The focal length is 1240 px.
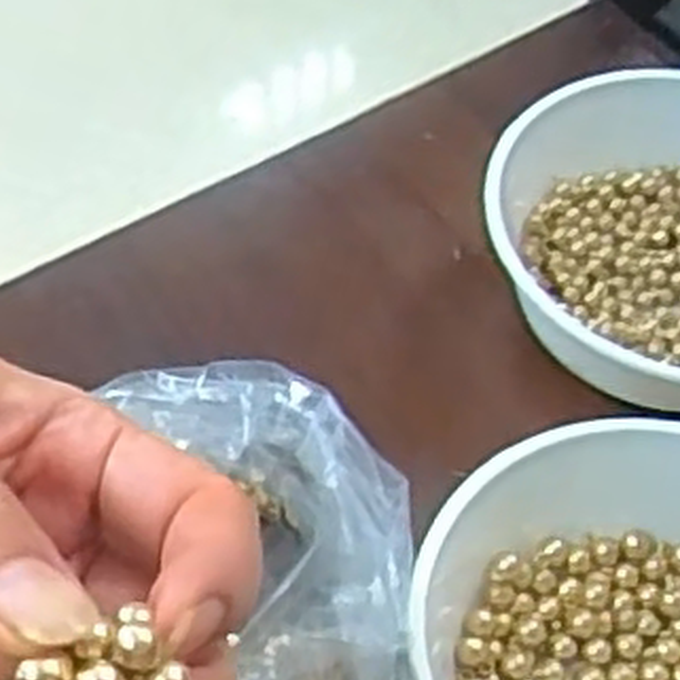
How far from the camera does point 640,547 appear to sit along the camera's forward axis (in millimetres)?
320

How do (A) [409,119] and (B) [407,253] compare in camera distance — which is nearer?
(B) [407,253]

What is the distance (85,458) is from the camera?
238 mm

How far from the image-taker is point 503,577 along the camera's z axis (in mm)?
306

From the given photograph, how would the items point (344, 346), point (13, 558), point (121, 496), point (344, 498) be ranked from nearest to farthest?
point (13, 558) → point (121, 496) → point (344, 498) → point (344, 346)

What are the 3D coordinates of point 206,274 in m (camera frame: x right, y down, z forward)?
(-0.041, -0.020, 0.382)

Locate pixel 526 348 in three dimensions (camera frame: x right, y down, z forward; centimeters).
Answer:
(5.5, 0.3, 36.9)

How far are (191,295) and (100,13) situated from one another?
3.186 feet

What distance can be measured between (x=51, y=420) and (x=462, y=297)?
17.2cm

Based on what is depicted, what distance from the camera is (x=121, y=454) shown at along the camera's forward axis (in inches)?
9.42

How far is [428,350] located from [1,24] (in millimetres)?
1013

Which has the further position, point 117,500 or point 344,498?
point 344,498

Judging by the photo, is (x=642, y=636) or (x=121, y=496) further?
(x=642, y=636)

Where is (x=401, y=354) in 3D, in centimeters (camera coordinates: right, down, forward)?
(1.8, 0.5, 36.9)

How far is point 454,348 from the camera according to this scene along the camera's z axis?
1.215 ft

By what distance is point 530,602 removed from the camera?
12.29 inches

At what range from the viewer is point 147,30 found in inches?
50.36

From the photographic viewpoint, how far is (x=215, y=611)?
0.654ft

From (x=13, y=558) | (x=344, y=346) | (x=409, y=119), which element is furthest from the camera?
(x=409, y=119)

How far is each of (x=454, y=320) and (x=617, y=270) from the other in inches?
2.10

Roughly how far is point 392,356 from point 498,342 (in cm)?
3.2

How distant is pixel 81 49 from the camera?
127.3cm

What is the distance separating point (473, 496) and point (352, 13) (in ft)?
3.406
